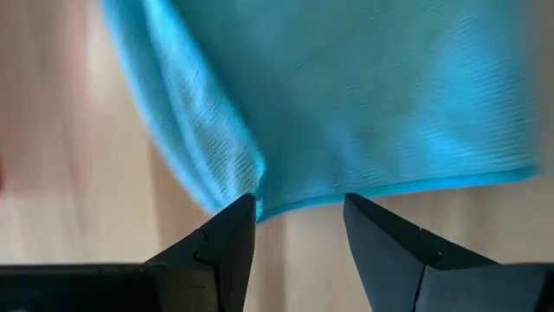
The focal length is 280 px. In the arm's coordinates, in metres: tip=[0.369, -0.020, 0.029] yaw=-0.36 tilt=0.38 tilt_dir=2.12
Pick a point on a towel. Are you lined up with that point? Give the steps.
Towel: pixel (314, 100)
Spot straight below the gripper: (319, 189)
Offset right in the image ≈ -0.003 m
Offset up in the image ≈ 0.044 m
Image right, in the arm's axes = (cos(yaw), sin(yaw)) = (cos(-0.36), sin(-0.36)) = (0.936, -0.352)
Image up, in the arm's axes = (-sin(yaw), cos(yaw)) = (0.352, 0.936)
Move = offset right × image right + offset up × image up = -0.003 × (0.936, -0.352) + 0.044 × (0.352, 0.936) = (0.013, 0.042) m
New position = tip + move = (0.369, -0.020) + (0.013, 0.042) = (0.382, 0.022) m
Length of the move = √(0.013² + 0.042²) = 0.044 m
Lined up (within 0.02 m)? 0.044 ≥ 0.02, so no
